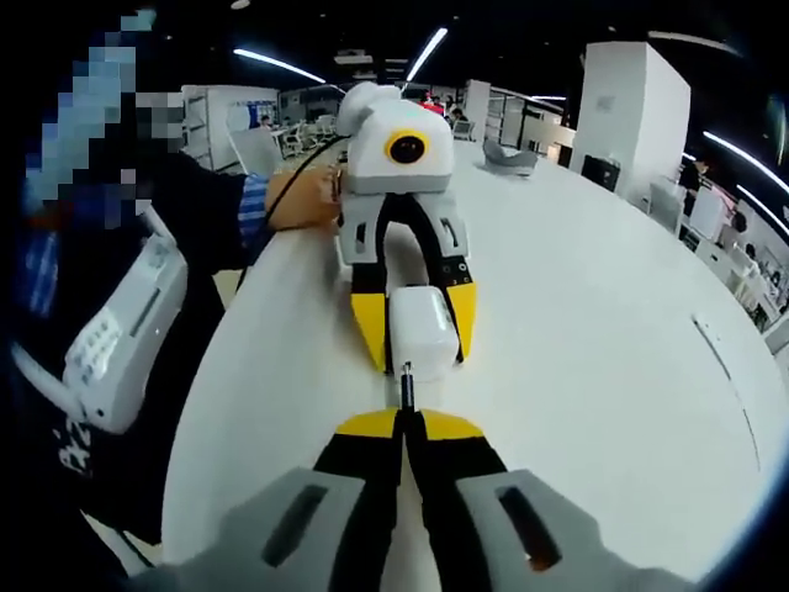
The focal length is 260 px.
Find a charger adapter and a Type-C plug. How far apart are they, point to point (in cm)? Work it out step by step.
Charger adapter: at (418, 328), depth ~ 14.1 cm
Type-C plug: at (407, 382), depth ~ 12.9 cm
Gap across the image ~ 2.8 cm
Depth gap = 14.1 - 12.9 = 1.2 cm
Total distance = sqrt(gap across the image**2 + depth gap**2) = sqrt(2.8**2 + 1.2**2) = 3.0 cm
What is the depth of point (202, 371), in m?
0.138
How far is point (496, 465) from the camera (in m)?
0.070
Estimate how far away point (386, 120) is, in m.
0.144
